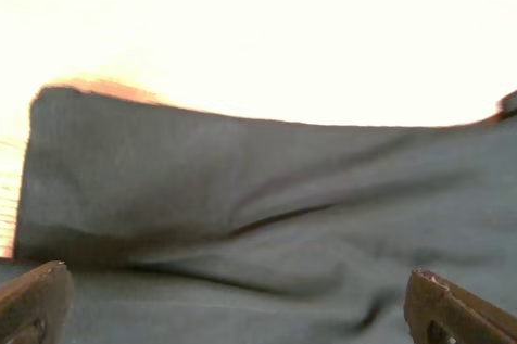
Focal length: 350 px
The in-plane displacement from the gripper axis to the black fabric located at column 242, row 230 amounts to 0.1in right and 4.1in down.
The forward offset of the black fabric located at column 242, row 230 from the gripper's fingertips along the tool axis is 6.2in.
